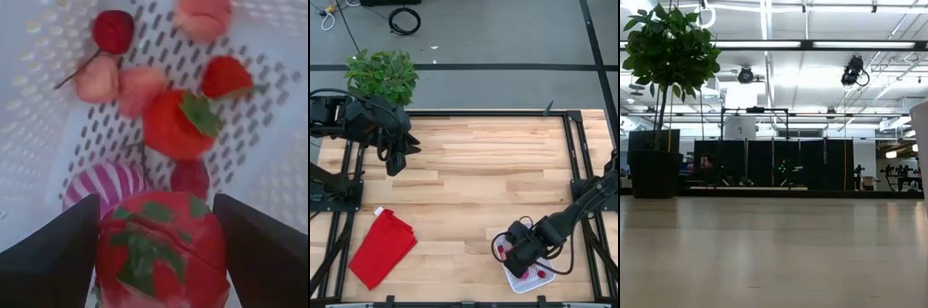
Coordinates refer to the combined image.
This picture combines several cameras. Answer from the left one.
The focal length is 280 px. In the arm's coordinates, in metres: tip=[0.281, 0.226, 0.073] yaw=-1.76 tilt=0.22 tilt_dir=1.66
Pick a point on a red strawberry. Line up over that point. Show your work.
Red strawberry: at (181, 121)
Going straight down, the gripper lands at: (161, 203)
Error right in the picture ≈ 0.003 m
Error up in the picture ≈ 0.019 m
Picture right, in the arm's axes = (cos(yaw), sin(yaw)) = (cos(-1.76), sin(-1.76)) = (-0.188, -0.982)
Picture up, in the arm's axes = (-sin(yaw), cos(yaw)) = (0.982, -0.188)
Move = error right × picture right + error up × picture up = 0.003 × (-0.188, -0.982) + 0.019 × (0.982, -0.188) = (0.018, -0.007) m
Target = tip + move = (0.281, 0.226) + (0.018, -0.007) = (0.299, 0.219) m
Distance to move = √(0.018² + (-0.007)²) = 0.019 m
Lined up before the move (within 0.02 m)? 0.019 < 0.02, so yes
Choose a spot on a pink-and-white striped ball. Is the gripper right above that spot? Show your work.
Pink-and-white striped ball: at (107, 185)
Going straight down, the gripper lands at: (161, 203)
Error right in the picture ≈ -0.037 m
Error up in the picture ≈ -0.021 m (measured parallel to the ground, though from here the point appears above the landing spot)
Picture right, in the arm's axes = (cos(yaw), sin(yaw)) = (cos(-1.76), sin(-1.76)) = (-0.188, -0.982)
Picture up, in the arm's axes = (-sin(yaw), cos(yaw)) = (0.982, -0.188)
Move = error right × picture right + error up × picture up = -0.037 × (-0.188, -0.982) + (-0.021) × (0.982, -0.188) = (-0.014, 0.040) m
Target = tip + move = (0.281, 0.226) + (-0.014, 0.040) = (0.267, 0.266) m
Distance to move = √((-0.014)² + 0.040²) = 0.042 m
Lined up (within 0.02 m)? 0.042 ≥ 0.02, so no
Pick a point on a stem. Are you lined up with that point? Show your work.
Stem: at (89, 61)
Going straight down, the gripper lands at: (161, 203)
Error right in the picture ≈ -0.053 m
Error up in the picture ≈ 0.046 m
Picture right, in the arm's axes = (cos(yaw), sin(yaw)) = (cos(-1.76), sin(-1.76)) = (-0.188, -0.982)
Picture up, in the arm's axes = (-sin(yaw), cos(yaw)) = (0.982, -0.188)
Move = error right × picture right + error up × picture up = -0.053 × (-0.188, -0.982) + 0.046 × (0.982, -0.188) = (0.055, 0.043) m
Target = tip + move = (0.281, 0.226) + (0.055, 0.043) = (0.336, 0.269) m
Distance to move = √(0.055² + 0.043²) = 0.070 m
Lined up (within 0.02 m)? 0.070 ≥ 0.02, so no
